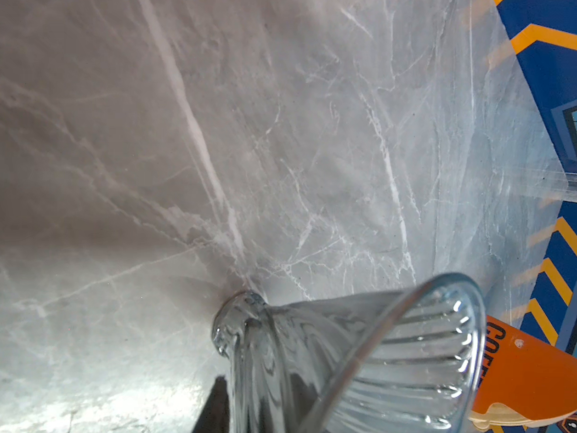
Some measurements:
**Quick one: depth of the spot at 200,89, in inches? Format: JSON**
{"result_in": 4.5}

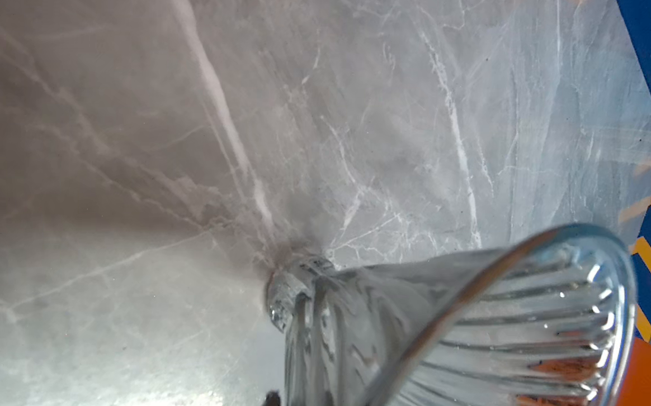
**Quick one: depth of the spot at 623,123, in inches? Format: JSON**
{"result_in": 16.6}

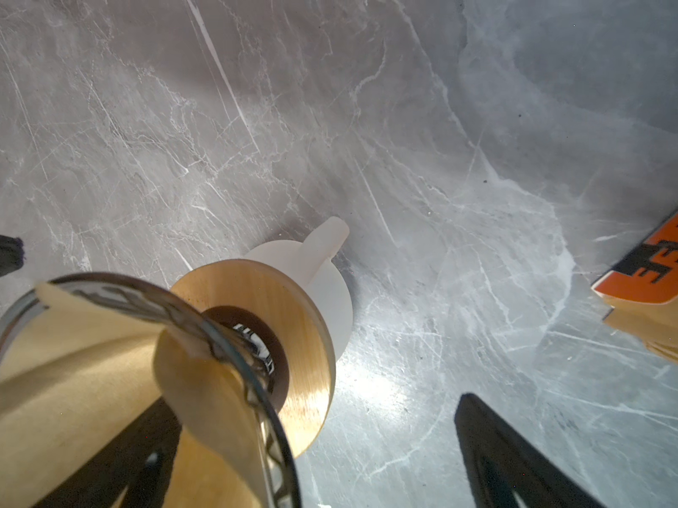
**Quick one: depth of the spot at 370,313, in inches? Format: JSON**
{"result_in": 8.8}

